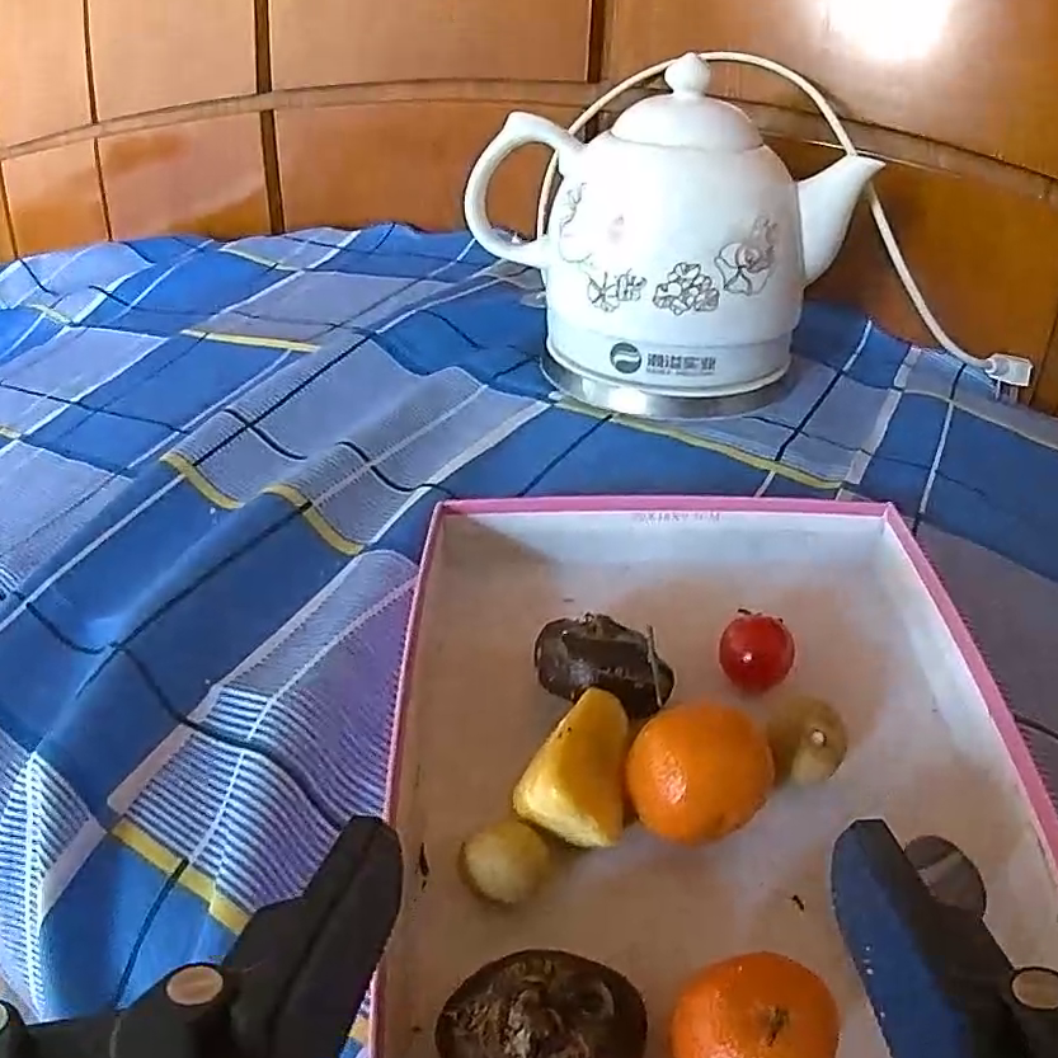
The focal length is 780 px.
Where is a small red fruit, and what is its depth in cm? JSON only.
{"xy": [755, 648], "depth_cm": 25.6}
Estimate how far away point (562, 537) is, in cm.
30.5
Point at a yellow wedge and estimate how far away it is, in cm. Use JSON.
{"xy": [577, 785], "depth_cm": 19.8}
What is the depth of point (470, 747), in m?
0.243
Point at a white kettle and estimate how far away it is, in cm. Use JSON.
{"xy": [669, 271], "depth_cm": 36.1}
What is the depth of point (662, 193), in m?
0.346
